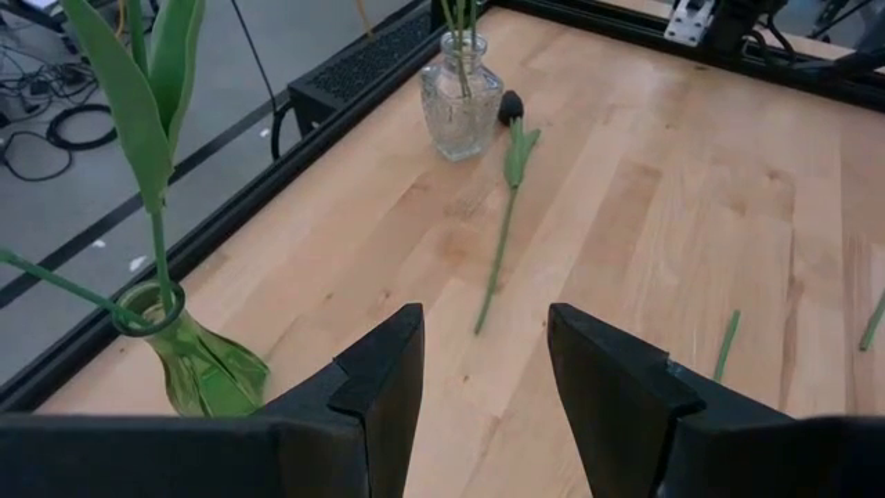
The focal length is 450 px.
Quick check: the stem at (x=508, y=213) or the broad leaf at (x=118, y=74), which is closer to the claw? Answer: The broad leaf
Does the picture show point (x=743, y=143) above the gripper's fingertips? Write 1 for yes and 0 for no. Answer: 1
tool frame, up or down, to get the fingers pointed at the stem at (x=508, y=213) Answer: Down
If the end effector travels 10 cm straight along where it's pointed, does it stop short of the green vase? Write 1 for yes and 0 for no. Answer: 1
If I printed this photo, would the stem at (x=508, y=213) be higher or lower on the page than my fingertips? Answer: Higher
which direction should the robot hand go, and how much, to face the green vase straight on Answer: 16.2 cm left and 12.0 cm down
